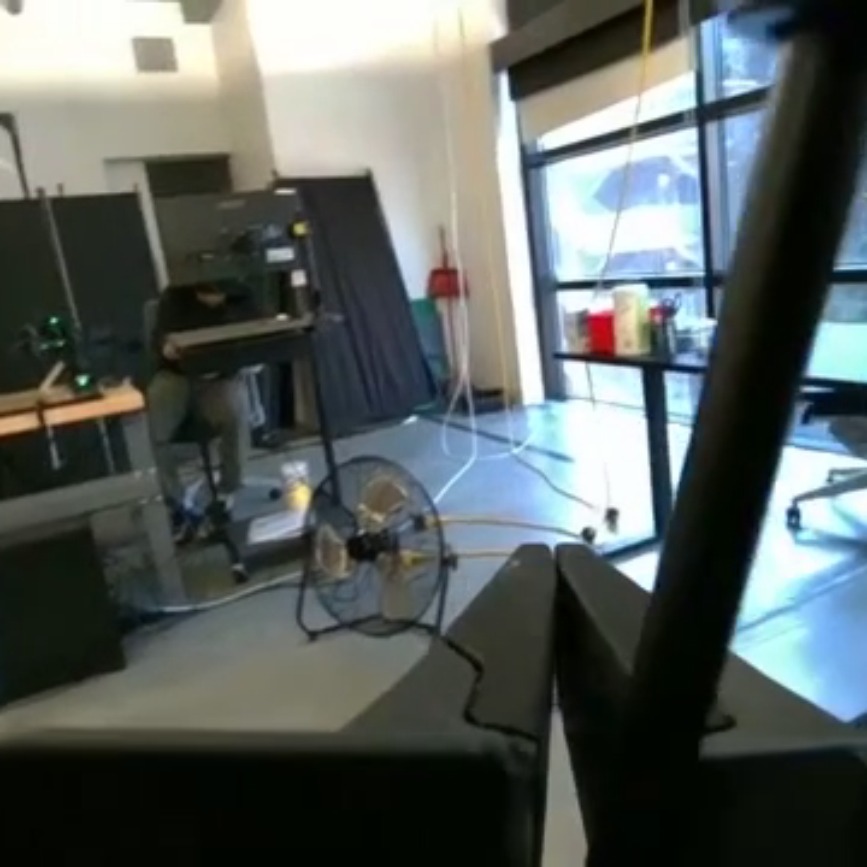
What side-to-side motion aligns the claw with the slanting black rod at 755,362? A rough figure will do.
right 9 mm
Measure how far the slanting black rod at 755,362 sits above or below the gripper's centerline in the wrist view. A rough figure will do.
up 42 mm
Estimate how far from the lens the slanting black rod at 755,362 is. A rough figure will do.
approx. 54 mm
